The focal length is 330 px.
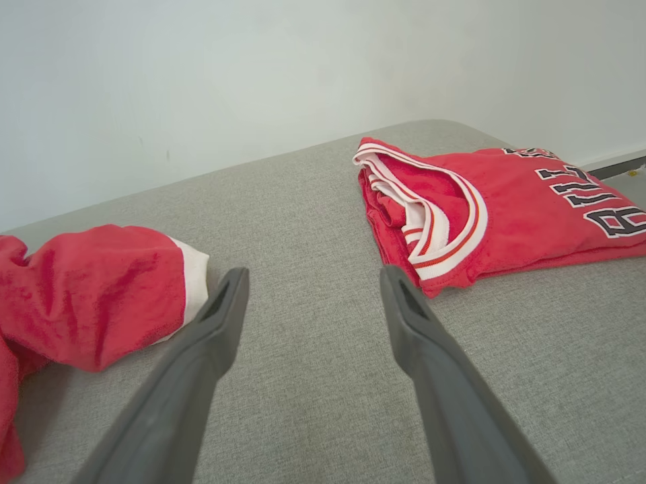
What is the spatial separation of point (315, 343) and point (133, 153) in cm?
56.7

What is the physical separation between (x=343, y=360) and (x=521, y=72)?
0.71m

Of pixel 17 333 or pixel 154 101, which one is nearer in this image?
pixel 17 333

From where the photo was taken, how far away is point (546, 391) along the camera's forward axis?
168mm

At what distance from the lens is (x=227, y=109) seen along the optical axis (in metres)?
0.60

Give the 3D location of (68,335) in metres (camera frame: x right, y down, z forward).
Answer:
(-0.156, 0.057, 0.193)

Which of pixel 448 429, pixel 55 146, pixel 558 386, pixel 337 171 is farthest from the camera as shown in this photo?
pixel 55 146

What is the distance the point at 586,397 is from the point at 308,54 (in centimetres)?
60.1

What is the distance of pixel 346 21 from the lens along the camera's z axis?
22.15 inches

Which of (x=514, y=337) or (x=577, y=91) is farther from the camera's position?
(x=577, y=91)

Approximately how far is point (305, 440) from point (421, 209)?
0.18 metres

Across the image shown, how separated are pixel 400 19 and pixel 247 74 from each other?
0.28 meters

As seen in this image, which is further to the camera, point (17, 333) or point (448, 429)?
point (17, 333)

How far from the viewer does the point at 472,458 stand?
0.05m

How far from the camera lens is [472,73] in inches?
25.03

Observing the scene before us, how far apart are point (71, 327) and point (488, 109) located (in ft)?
2.50

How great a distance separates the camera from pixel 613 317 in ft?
0.63

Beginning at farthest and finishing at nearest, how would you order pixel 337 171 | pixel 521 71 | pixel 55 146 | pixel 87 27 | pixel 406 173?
pixel 521 71, pixel 55 146, pixel 87 27, pixel 337 171, pixel 406 173

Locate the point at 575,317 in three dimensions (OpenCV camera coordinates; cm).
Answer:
(15.8, 4.7, 19.5)

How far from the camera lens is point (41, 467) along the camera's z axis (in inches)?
6.72

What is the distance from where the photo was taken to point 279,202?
342 millimetres

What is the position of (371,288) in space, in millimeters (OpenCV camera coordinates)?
(35, 33, 234)

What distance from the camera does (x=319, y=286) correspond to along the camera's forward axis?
0.794 ft
